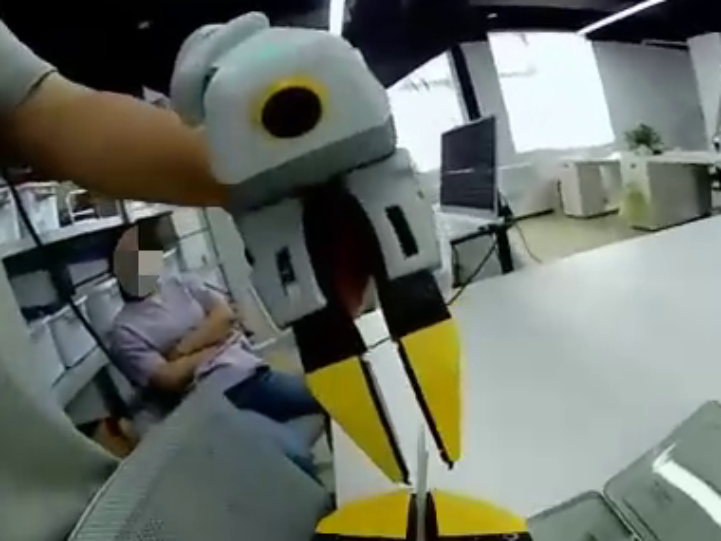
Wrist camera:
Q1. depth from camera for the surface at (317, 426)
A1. 104.3 cm

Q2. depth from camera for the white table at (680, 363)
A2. 35.8 cm

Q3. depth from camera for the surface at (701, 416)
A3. 20.2 cm

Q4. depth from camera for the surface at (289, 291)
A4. 15.5 cm

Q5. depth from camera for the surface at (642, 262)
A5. 69.6 cm

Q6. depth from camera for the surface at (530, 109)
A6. 424.4 cm

